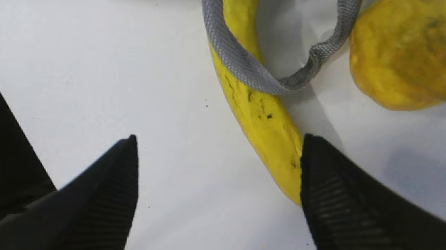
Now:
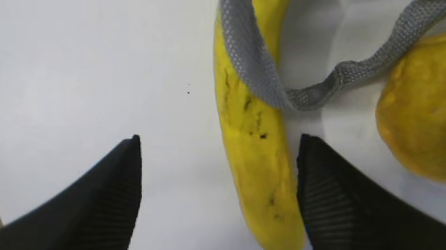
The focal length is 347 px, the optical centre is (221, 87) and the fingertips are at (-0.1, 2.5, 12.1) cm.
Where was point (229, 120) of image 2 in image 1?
[240, 112]
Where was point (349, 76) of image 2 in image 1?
[322, 54]
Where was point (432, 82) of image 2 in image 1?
[373, 37]
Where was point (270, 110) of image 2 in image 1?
[269, 96]
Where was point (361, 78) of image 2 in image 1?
[331, 53]
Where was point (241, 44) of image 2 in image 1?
[232, 57]
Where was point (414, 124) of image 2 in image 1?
[372, 70]
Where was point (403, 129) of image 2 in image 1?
[368, 77]
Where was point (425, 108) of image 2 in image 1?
[375, 56]
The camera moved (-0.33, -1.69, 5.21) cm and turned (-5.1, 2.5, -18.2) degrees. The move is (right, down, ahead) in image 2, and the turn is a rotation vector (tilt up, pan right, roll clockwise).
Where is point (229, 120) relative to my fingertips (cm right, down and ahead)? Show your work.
Match in image 1: (240, 112)
Lens distortion: small
With the camera's turn undone = (240, 112) rotated by (5.1, -2.5, 18.2) degrees = (221, 84)
Parallax in y = 84 − 120 = -36 px
Pixels from centre = 84 − 87 = -3 px
Depth = (focal length × move down − pixels from centre × move ahead) / parallax = (347 × (-1.69) − (-3) × 5.21) / (-36) = (-586.43 − (-15.63)) / (-36) = -570.8 / (-36) = 15.9 cm
Right of the camera = (x − centre x) × depth / focal length = (229 − 221) × 15.9 / 347 = 0.4 cm
Down from the camera = (y − centre y) × depth / focal length = (120 − 87) × 15.9 / 347 = 1.5 cm
Offset = (right, down, depth) − fingertips = (0.4, 1.5, 15.9) − (-0.1, 2.5, 12.1) = (0.5, -1.0, 3.8) cm
Between the fingers? no
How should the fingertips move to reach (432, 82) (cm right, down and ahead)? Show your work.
Match in image 1: (373, 37)
Lens distortion: small
With the camera's turn undone = (373, 37) rotated by (5.1, -2.5, 18.2) degrees = (370, 54)
Parallax in x = 370 − 432 = -62 px
Pixels from centre = 370 − 221 = 149 px
Depth = (focal length × move right − pixels from centre × move ahead) / parallax = (347 × (-0.33) − 149 × 5.21) / (-62) = (-114.51 − 776.29) / (-62) = -890.8 / (-62) = 14.4 cm
Right of the camera ≈ 8.6 cm
Down from the camera ≈ -0.2 cm
Offset = (right, down, depth) − fingertips = (8.6, -0.2, 14.4) − (-0.1, 2.5, 12.1) = (8.7, -2.7, 2.3) cm
Between the fingers? no
